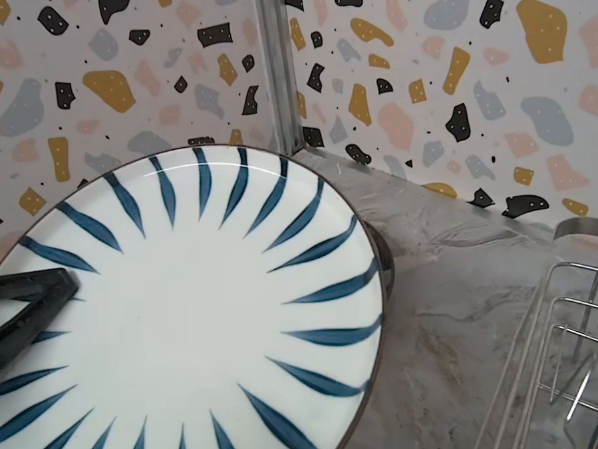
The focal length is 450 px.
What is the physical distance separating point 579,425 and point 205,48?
1.905 ft

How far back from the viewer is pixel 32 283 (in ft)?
0.753

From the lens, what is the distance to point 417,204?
560mm

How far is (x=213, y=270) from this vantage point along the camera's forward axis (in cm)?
23.9

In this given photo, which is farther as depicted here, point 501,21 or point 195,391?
point 501,21

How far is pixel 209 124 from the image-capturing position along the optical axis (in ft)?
2.185

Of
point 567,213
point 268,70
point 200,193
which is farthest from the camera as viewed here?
point 268,70

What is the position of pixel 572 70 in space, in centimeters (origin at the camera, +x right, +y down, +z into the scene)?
(26.1, -13.6, 43.0)

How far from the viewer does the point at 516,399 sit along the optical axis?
0.338 m

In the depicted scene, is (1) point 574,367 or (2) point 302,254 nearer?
(2) point 302,254

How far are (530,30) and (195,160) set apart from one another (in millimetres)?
362

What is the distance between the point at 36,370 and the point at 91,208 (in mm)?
88

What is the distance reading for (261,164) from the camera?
0.262 meters

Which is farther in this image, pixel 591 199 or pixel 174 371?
pixel 591 199

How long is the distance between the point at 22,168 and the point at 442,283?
0.479 m

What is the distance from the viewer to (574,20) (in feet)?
1.355

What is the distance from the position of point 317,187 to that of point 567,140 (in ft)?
1.149

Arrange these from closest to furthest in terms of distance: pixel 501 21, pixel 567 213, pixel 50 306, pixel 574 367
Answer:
pixel 50 306 < pixel 574 367 < pixel 501 21 < pixel 567 213

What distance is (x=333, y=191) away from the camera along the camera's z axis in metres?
0.236

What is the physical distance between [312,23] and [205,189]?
17.68 inches

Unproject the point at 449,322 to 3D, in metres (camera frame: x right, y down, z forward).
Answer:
(0.138, 0.085, 0.405)

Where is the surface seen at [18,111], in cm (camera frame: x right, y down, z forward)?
(-30.6, -11.4, 50.1)

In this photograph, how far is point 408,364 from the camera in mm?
376
